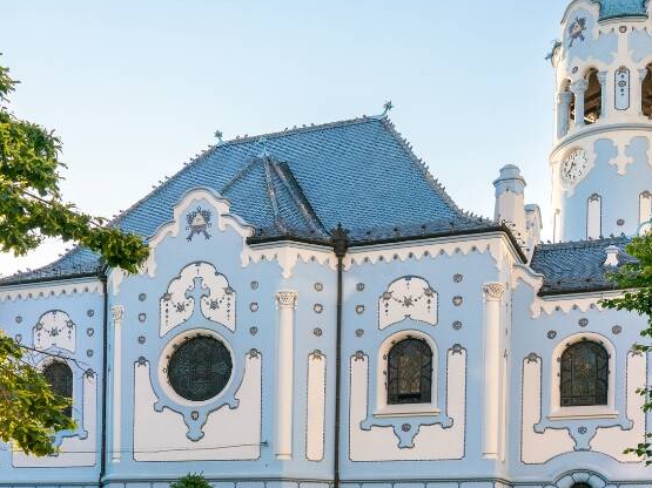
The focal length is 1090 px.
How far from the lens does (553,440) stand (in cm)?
3519

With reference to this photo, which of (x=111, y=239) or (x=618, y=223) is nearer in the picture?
(x=111, y=239)

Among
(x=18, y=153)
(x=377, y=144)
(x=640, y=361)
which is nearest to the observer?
(x=18, y=153)

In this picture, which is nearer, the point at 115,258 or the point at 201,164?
the point at 115,258

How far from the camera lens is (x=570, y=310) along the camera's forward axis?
35.8 meters

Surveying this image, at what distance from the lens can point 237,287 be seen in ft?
121

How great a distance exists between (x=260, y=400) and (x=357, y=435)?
3.42 meters

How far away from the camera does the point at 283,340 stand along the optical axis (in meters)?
35.7

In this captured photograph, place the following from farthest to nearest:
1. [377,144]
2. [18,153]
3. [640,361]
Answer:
[377,144], [640,361], [18,153]

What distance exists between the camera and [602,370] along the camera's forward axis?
116 feet

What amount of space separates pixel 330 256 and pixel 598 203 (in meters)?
14.3

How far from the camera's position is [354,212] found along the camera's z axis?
127 ft

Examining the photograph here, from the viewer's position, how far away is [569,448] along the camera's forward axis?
34.9 meters

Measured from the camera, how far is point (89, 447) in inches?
1551

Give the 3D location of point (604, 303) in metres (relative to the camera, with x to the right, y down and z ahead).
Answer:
(4.08, 0.87, 15.85)

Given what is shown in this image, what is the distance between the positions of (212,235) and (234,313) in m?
2.90

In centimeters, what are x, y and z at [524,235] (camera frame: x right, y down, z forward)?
(728, -32, 3974)

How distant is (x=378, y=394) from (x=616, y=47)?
19.4 meters

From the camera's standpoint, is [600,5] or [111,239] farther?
[600,5]

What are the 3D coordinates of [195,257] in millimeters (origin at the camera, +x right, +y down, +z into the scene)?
(-4494, 464, 37907)

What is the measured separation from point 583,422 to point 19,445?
2564 centimetres

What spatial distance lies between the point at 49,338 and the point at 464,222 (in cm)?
1635

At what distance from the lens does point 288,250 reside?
3621 centimetres
